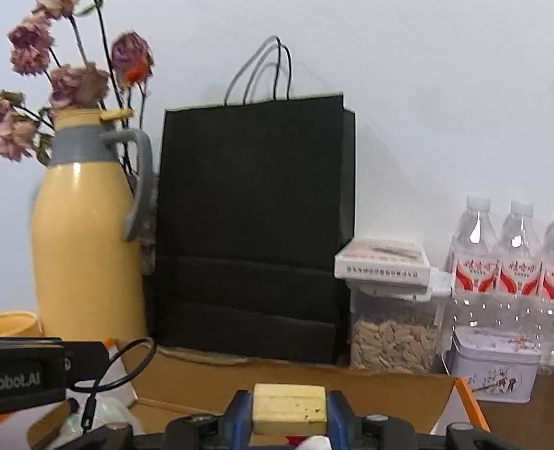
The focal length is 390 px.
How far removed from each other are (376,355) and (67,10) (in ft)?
2.093

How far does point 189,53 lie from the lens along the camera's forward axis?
609 mm

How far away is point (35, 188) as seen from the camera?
76.1 centimetres

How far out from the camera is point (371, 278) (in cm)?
38.3

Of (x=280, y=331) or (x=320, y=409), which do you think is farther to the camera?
(x=280, y=331)

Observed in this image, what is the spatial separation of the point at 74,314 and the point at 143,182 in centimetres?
16.4

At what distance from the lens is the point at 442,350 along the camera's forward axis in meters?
0.432

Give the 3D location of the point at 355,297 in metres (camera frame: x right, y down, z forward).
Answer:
(0.087, 0.079, 0.423)

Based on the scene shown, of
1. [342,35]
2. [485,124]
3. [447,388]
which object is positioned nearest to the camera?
[447,388]

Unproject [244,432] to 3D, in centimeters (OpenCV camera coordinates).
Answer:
(-1.0, 5.8, 10.0)

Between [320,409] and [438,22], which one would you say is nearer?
[320,409]

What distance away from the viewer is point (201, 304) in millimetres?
503

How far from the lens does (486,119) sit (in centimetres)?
47.4

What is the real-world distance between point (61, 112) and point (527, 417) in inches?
26.13

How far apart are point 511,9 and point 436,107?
0.215 meters

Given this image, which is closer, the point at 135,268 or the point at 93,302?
the point at 93,302

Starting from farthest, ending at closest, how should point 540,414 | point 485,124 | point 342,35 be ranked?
point 342,35
point 485,124
point 540,414

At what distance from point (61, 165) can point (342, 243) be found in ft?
1.101

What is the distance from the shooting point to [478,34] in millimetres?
466

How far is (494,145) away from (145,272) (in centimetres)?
51.5

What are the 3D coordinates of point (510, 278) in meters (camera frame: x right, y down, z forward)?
(0.293, 0.055, 0.429)

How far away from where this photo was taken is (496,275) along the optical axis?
17.30 inches

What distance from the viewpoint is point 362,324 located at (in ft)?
1.381
